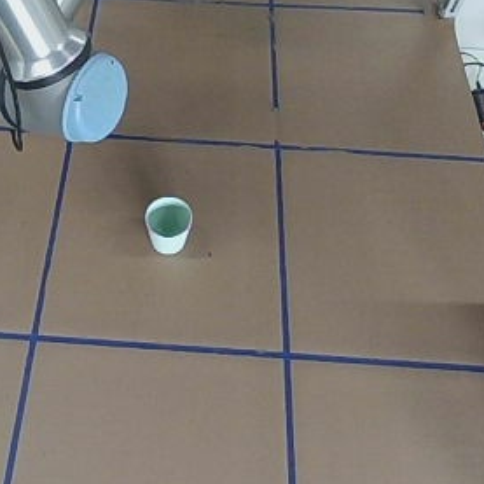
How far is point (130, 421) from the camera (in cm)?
95.2
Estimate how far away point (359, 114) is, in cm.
128.7
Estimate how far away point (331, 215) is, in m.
1.15
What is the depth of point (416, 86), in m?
1.32
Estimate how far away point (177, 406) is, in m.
0.96
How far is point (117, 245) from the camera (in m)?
1.11
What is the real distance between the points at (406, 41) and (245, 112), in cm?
41.8
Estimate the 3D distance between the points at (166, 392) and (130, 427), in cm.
7.4
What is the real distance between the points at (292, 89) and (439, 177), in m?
0.33
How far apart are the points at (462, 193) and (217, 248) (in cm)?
46.6
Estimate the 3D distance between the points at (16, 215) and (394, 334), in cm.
66.4
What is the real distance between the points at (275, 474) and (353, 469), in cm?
11.2
